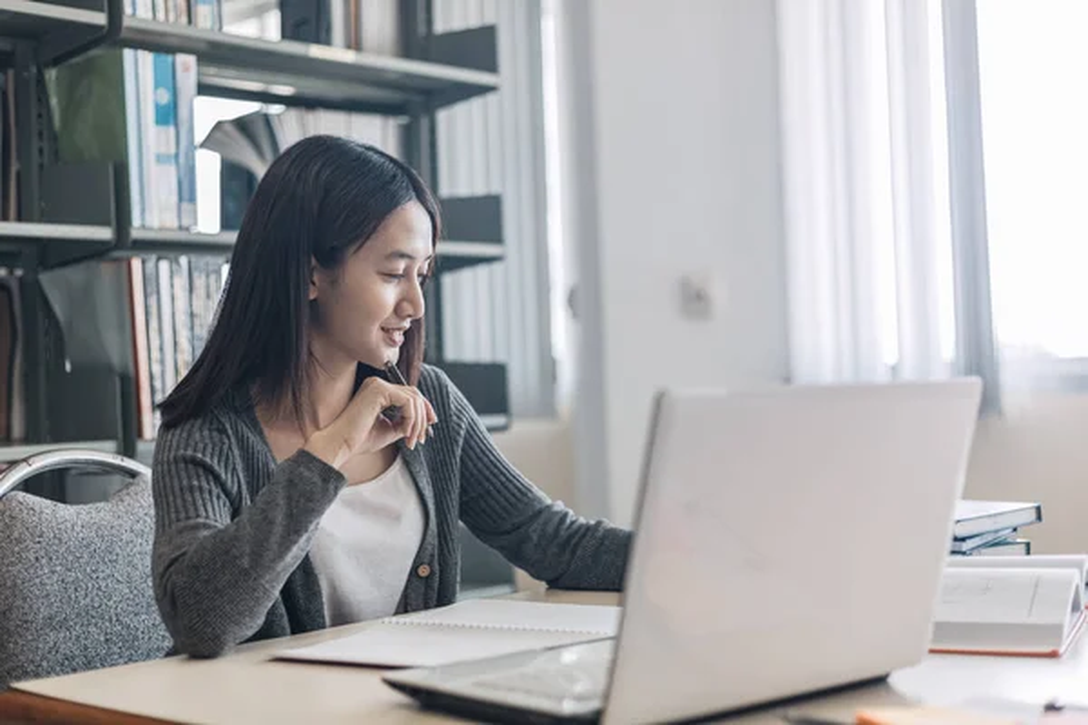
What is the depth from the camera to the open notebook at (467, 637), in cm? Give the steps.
Edge pixels: (281, 658), (619, 606)
Actual size across the view ≈ 29.0 cm
Apparent size = √((619 − 281)² + (658 − 606)²) = 342 px
Focal length ≈ 1380 px
Depth = focal length × actual size / apparent size = 1380 × 29.0 / 342 = 117.0 cm
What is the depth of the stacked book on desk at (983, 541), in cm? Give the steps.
Edge pixels: (950, 549), (1014, 535)
Actual size across the view ≈ 6.7 cm
Apparent size = √((1014 − 950)² + (549 − 535)²) = 66 px
Depth = focal length × actual size / apparent size = 1380 × 6.7 / 66 = 140.1 cm
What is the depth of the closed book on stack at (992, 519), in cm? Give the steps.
Edge pixels: (954, 519), (1041, 519)
Actual size across the view ≈ 9.1 cm
Apparent size = 1041 − 954 = 87 px
Depth = focal length × actual size / apparent size = 1380 × 9.1 / 87 = 144.3 cm
